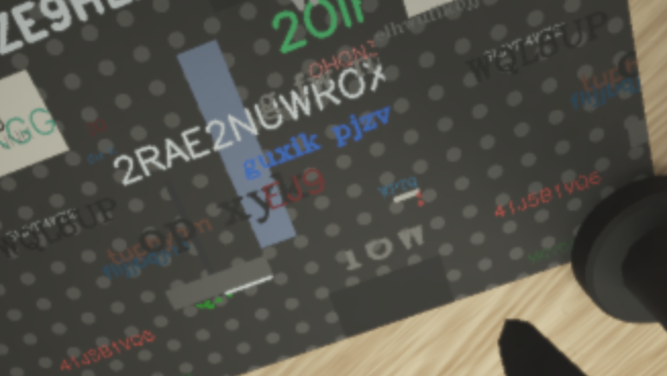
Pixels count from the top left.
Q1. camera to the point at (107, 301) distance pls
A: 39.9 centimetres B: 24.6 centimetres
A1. A

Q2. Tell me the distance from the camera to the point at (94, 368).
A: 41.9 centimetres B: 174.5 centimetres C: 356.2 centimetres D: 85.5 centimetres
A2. A

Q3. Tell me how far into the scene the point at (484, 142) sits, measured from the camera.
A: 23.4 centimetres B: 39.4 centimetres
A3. B

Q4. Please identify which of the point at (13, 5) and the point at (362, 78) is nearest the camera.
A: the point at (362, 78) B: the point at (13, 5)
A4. B

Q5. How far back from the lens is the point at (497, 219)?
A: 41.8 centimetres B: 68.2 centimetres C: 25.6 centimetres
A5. A

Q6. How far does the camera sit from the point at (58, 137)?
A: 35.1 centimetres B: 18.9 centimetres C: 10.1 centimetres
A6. A

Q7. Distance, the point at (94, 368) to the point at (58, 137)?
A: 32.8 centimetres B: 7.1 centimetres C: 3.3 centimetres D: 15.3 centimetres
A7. D

